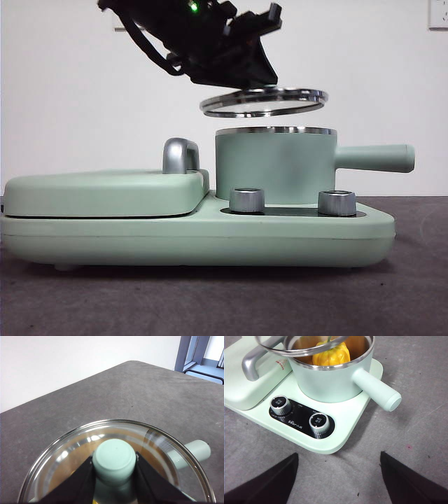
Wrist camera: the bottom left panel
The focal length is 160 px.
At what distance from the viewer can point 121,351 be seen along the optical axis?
806mm

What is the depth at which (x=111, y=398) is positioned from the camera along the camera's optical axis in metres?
0.57

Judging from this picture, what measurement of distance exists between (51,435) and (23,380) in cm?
22.6

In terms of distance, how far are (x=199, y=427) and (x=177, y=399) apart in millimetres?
152

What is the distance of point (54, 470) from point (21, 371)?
0.46m

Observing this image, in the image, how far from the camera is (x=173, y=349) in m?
1.24

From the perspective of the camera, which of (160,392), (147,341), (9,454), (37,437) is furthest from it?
(147,341)

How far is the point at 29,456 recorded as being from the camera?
376mm

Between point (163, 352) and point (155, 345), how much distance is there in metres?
0.15

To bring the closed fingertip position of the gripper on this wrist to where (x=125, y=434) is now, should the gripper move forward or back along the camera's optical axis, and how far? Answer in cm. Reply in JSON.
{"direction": "forward", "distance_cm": 6.2}

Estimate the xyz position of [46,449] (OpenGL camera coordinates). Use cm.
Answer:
(-6.9, -3.0, -16.2)

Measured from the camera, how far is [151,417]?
49.0 centimetres

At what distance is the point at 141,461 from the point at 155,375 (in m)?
0.68

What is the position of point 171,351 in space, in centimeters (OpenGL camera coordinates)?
(42.9, 52.4, -121.9)

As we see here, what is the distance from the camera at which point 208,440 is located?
41.2 centimetres

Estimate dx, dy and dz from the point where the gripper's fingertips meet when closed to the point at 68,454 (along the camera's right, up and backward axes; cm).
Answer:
(-5.0, -0.7, -4.6)

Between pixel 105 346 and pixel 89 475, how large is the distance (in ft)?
2.37

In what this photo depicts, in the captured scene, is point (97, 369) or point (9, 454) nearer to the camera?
point (9, 454)

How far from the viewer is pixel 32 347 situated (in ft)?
1.61

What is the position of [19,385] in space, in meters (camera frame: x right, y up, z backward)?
(-0.304, 0.113, -0.515)

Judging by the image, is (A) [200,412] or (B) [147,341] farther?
(B) [147,341]

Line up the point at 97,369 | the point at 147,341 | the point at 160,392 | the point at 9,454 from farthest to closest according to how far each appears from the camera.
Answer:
the point at 147,341 → the point at 97,369 → the point at 160,392 → the point at 9,454

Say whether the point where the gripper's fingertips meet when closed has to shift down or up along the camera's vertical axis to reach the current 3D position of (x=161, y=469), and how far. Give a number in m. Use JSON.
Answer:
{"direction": "down", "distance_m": 0.021}

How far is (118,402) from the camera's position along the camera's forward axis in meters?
0.55

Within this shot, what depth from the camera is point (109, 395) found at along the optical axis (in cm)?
59.3

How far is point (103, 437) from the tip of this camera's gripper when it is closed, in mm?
62
